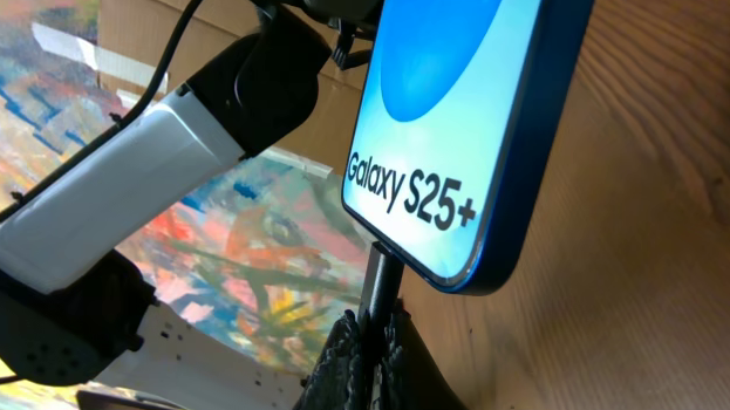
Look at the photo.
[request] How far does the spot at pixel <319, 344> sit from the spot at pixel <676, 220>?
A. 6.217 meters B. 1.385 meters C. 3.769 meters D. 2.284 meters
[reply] B
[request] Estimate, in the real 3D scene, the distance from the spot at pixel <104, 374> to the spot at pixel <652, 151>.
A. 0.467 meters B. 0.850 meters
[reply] A
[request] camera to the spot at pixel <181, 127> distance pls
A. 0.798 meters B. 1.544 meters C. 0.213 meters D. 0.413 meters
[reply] C
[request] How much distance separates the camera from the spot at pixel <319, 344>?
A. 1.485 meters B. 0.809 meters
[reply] A
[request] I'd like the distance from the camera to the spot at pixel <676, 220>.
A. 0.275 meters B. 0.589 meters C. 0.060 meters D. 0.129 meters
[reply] A
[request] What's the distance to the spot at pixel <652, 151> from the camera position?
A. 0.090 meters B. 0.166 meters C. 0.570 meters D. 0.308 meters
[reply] D
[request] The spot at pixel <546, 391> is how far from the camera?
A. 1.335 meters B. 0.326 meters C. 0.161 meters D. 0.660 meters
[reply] B
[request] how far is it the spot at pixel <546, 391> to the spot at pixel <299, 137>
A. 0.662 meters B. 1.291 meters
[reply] A
